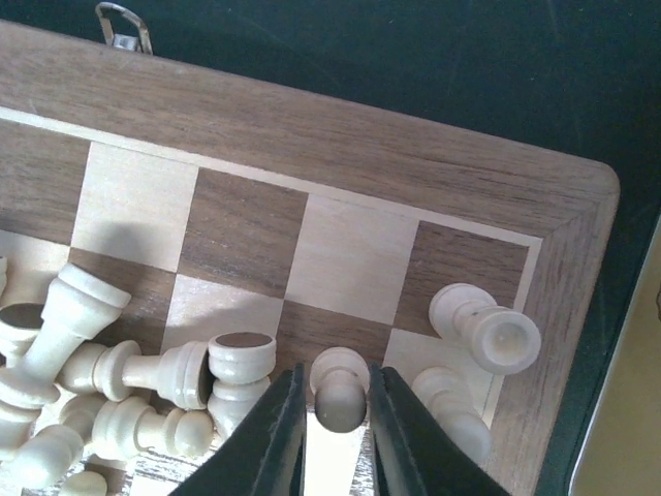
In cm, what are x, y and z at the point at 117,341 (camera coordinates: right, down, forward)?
(-5.9, 2.6, 11.2)

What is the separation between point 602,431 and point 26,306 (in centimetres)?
17.7

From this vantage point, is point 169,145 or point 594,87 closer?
point 169,145

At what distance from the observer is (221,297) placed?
4.38 inches

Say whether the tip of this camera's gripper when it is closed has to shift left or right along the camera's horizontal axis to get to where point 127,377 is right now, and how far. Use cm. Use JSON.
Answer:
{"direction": "left", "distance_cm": 5.3}

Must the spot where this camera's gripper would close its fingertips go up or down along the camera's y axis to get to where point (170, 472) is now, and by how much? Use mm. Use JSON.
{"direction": "down", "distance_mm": 31}

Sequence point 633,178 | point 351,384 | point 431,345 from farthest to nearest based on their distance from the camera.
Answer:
point 633,178 > point 431,345 > point 351,384

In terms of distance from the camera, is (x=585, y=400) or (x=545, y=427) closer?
(x=545, y=427)

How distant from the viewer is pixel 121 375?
101mm

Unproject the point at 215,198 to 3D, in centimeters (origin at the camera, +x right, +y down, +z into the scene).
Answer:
(-3.0, -1.4, 10.9)

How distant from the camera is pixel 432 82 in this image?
0.130 metres

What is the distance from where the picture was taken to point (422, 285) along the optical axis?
0.110 m

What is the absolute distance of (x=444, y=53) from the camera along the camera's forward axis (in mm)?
129

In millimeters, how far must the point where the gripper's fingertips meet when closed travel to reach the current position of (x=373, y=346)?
20

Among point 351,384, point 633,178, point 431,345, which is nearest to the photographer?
point 351,384

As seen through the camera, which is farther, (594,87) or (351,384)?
(594,87)

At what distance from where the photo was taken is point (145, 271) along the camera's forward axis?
111 millimetres

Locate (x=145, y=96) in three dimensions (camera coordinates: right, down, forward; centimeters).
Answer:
(-4.9, -4.1, 10.8)

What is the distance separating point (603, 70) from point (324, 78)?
0.090 m

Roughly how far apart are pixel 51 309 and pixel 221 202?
4.8 cm

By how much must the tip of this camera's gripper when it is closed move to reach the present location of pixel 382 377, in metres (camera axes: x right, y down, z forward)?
(0.009, -0.007, -0.013)

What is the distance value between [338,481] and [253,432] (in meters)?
0.065

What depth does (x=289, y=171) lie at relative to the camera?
4.27 inches

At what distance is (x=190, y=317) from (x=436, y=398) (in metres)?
0.068

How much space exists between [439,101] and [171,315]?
105 mm

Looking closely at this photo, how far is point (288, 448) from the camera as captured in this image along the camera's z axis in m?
0.067

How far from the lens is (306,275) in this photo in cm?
11.0
